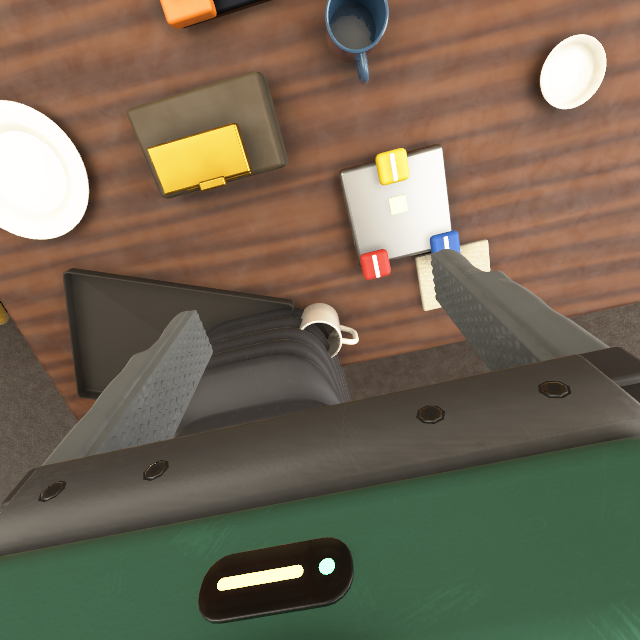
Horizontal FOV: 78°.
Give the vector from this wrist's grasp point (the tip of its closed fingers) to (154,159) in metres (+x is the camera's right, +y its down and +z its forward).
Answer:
(-0.244, -0.231, 0.397)

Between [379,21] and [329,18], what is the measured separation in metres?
0.07

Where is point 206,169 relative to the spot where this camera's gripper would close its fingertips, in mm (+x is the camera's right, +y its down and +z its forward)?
(-169, -219, 403)

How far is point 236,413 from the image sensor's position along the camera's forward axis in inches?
25.07

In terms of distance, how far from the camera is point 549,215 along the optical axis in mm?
736

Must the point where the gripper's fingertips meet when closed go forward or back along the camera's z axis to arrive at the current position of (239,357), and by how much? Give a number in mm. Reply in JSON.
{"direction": "forward", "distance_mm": 483}

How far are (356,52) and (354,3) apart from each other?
0.388 feet

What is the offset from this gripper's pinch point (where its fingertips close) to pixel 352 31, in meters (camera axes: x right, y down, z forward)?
(0.052, -0.443, 0.427)

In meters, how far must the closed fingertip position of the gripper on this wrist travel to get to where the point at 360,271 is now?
0.61

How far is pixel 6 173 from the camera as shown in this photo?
70.0 centimetres

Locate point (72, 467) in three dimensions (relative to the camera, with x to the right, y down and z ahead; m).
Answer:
(-0.050, 0.030, 0.079)

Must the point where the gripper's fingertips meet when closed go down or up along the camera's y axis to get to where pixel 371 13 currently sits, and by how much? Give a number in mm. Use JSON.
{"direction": "up", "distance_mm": 464}

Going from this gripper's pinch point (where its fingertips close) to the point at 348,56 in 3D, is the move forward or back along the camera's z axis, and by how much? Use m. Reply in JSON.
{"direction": "forward", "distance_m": 0.395}

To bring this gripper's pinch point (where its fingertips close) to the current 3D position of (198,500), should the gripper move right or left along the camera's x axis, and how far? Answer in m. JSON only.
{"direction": "left", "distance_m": 0.018}

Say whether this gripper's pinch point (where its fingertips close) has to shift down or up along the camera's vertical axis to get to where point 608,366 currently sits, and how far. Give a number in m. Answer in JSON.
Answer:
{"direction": "down", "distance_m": 0.017}

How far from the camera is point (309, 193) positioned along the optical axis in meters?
0.72

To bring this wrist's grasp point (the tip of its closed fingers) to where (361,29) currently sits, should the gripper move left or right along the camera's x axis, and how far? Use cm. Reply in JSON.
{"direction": "right", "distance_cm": 6.6}

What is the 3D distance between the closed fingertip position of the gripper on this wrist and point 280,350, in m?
0.49

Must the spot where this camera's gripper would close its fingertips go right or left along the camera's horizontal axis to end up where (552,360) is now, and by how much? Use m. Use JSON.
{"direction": "right", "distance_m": 0.045}

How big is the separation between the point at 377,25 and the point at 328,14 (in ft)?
0.30
